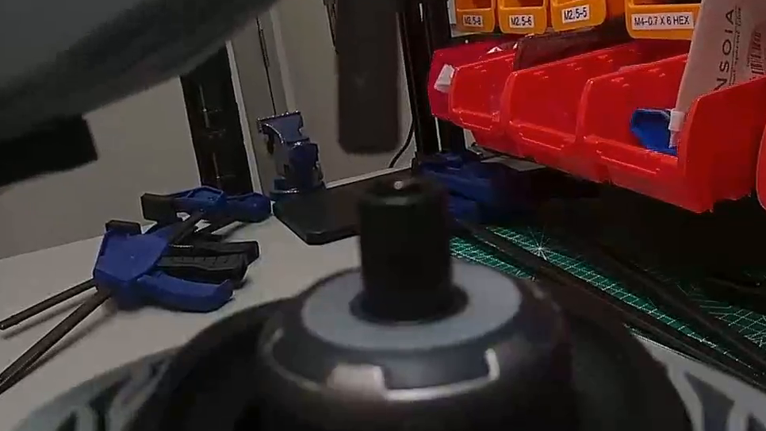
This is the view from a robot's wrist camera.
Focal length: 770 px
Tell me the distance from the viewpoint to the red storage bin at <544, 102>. approx. 0.593 m
